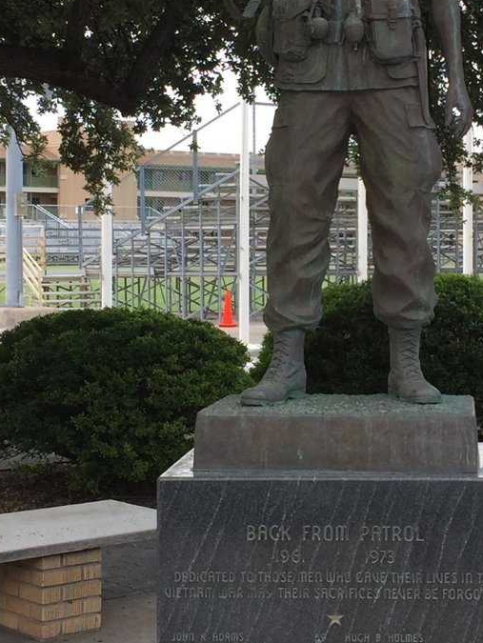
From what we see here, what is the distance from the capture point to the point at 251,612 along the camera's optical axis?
4.15 meters

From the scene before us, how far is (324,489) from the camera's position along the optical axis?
4146 millimetres

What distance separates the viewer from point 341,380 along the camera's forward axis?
440 inches

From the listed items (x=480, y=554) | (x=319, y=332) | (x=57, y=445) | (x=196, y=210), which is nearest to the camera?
(x=480, y=554)

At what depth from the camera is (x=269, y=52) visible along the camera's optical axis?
4.72 meters

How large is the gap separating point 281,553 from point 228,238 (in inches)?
1173

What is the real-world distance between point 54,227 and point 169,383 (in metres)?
30.6

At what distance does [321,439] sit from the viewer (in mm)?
4270

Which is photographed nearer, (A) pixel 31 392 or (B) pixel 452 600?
(B) pixel 452 600

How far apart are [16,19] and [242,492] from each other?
759cm

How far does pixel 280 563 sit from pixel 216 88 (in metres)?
8.38

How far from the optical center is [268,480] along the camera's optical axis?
4.16 meters

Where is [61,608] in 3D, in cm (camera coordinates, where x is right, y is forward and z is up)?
(-91, 689, -146)

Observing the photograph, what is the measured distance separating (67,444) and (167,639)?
5.35 meters

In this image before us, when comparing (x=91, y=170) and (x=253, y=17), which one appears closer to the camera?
(x=253, y=17)

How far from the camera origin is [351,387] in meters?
11.0

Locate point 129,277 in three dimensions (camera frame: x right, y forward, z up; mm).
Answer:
(-2687, 32030, 1063)

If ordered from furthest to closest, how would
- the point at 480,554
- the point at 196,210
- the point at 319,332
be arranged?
the point at 196,210 → the point at 319,332 → the point at 480,554

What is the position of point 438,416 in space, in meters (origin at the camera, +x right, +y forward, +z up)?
(0.64, 4.24, -0.31)

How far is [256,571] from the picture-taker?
4.16 m

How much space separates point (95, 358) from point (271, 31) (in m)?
5.19

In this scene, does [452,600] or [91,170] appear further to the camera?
[91,170]

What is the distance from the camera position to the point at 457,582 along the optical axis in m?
4.07
